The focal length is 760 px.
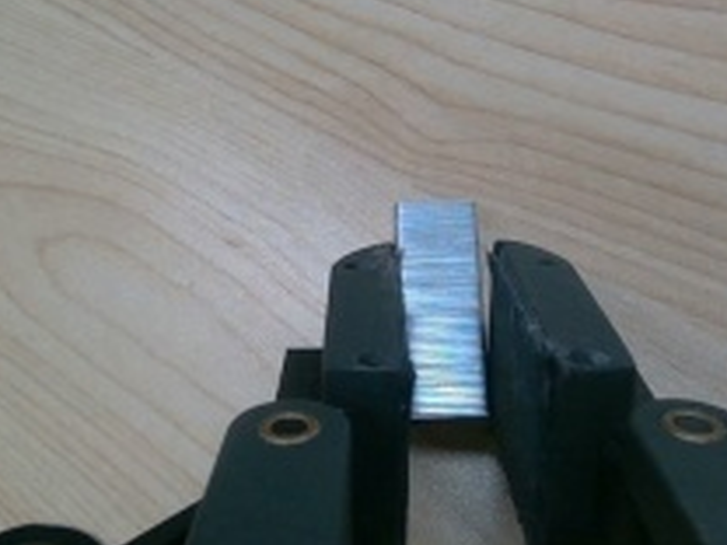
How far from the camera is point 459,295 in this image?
0.320 feet

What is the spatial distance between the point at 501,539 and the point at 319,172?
0.070 metres

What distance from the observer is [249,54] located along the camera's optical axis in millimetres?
157

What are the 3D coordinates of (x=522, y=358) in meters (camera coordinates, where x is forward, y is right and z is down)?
(0.080, 0.017, 0.009)

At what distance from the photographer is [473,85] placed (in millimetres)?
143

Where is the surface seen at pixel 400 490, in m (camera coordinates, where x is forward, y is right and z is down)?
(0.075, 0.004, 0.022)

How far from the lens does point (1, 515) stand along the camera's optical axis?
112 millimetres

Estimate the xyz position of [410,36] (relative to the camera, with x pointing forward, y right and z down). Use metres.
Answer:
(0.153, 0.010, -0.048)

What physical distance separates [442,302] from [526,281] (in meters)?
0.014

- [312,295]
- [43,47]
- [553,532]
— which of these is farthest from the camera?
[43,47]

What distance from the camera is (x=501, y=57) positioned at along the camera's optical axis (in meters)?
0.146

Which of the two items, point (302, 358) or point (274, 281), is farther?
point (274, 281)

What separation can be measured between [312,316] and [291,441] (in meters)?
0.055

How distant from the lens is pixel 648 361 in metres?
0.110

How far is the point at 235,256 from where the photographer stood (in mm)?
130

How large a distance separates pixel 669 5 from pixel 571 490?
4.36 inches

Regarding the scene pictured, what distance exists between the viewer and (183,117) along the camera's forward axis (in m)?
0.151

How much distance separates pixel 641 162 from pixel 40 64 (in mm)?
126

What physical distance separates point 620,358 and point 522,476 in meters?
0.018

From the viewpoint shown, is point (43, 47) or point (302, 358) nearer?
point (302, 358)

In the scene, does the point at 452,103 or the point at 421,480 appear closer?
the point at 421,480

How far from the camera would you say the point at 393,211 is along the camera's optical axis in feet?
0.426

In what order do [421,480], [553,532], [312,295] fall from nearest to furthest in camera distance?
[553,532] < [421,480] < [312,295]
